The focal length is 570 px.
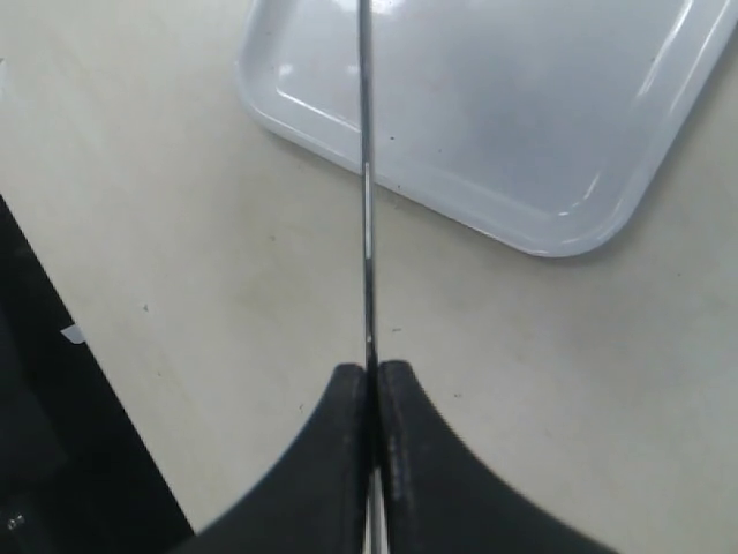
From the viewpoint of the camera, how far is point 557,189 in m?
0.237

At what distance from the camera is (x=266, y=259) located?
0.293 m

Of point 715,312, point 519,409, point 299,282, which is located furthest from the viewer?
point 299,282

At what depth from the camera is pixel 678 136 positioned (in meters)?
0.222

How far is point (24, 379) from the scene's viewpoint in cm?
47.0

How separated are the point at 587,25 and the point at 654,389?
148 mm

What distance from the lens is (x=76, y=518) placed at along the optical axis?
16.39 inches

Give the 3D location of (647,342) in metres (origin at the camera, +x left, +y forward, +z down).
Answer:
(-0.112, 0.228, 0.035)

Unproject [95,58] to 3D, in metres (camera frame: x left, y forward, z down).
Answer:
(0.158, 0.332, -0.113)

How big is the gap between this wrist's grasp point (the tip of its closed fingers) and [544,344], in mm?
143

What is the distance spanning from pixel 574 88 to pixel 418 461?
19.9cm

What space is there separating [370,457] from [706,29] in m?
0.209

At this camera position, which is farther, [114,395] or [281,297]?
[114,395]

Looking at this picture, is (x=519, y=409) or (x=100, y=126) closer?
(x=519, y=409)

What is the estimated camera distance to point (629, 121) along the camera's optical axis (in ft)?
0.743

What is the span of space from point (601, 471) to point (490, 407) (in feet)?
0.163

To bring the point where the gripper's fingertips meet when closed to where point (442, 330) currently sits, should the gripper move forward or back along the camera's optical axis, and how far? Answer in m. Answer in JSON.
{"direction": "forward", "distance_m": 0.139}

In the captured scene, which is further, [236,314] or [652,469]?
[236,314]

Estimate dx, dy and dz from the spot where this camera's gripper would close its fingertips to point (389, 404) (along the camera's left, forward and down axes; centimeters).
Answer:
(-0.2, -2.5, -0.8)

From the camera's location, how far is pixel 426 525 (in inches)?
2.47

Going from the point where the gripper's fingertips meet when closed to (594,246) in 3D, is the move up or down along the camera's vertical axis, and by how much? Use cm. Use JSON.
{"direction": "up", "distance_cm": 3.7}

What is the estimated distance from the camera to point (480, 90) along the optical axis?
0.249m

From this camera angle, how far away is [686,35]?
0.218 m

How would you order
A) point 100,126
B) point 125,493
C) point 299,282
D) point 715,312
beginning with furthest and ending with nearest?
1. point 125,493
2. point 100,126
3. point 299,282
4. point 715,312

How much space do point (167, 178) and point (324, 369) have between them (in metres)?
0.137

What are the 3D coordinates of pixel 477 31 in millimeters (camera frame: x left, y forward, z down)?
(-48, 248, -96)

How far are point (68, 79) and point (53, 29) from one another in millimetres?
33
